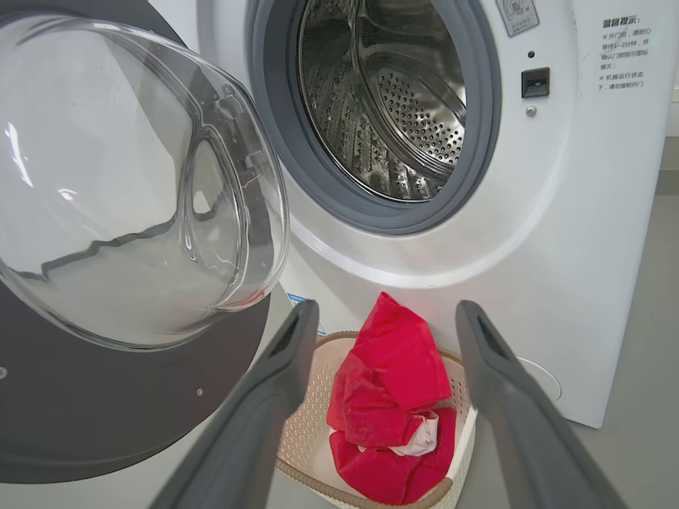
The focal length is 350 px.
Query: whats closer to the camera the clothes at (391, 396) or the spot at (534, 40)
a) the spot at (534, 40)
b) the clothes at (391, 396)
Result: a) the spot at (534, 40)
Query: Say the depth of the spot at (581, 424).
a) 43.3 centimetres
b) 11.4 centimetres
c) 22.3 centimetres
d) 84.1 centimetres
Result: a) 43.3 centimetres
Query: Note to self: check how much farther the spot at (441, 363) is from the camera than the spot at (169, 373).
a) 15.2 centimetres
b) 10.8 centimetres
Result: b) 10.8 centimetres
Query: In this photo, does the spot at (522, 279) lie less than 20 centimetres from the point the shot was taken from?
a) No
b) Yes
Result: a) No
